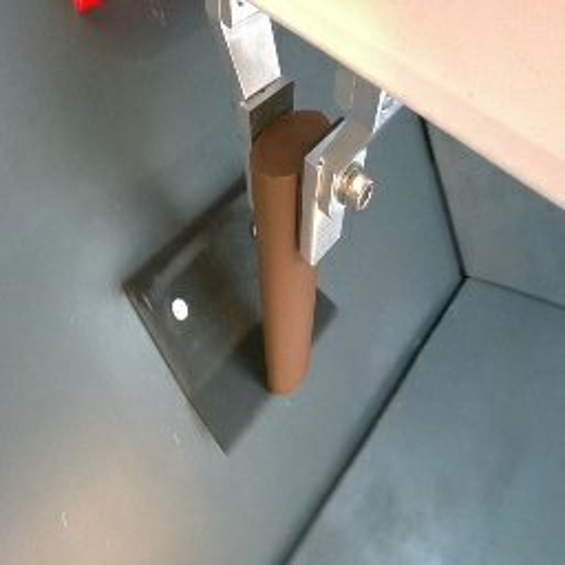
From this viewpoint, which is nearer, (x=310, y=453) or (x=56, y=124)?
(x=56, y=124)

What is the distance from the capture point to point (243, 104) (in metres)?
0.13

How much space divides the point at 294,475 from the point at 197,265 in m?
0.17

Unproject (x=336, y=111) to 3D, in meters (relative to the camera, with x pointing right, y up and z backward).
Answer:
(0.056, 0.118, -0.317)

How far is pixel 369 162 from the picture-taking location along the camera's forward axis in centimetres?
34.1

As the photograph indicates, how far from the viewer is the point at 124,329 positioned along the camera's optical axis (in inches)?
8.98

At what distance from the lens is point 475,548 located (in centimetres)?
30.5

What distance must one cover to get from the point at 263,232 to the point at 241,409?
130 millimetres

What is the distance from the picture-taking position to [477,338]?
39.0 cm

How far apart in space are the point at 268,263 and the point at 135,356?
128 mm

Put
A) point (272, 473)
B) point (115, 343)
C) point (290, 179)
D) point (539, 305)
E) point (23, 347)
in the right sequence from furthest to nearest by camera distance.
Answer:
1. point (539, 305)
2. point (272, 473)
3. point (115, 343)
4. point (23, 347)
5. point (290, 179)

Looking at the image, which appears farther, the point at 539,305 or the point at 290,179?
the point at 539,305

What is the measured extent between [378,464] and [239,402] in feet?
0.55

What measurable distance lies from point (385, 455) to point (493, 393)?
135mm

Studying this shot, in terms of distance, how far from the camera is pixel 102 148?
217 mm

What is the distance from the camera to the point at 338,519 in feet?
1.02

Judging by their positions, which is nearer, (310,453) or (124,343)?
(124,343)

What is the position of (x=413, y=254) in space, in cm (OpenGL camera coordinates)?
(15.3, 2.3, -38.3)

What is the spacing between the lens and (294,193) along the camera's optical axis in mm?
126

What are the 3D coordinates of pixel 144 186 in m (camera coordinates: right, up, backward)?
(-0.089, 0.049, -0.232)

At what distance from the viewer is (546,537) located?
311mm

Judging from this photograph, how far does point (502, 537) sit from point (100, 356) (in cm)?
35.7

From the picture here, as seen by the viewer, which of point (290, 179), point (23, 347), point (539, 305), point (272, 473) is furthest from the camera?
point (539, 305)
